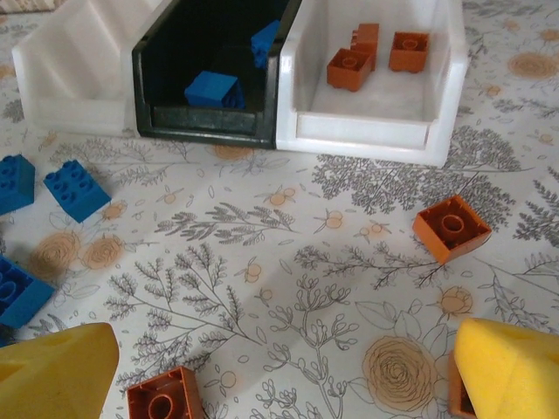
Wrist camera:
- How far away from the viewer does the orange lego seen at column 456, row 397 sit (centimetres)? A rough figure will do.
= 17
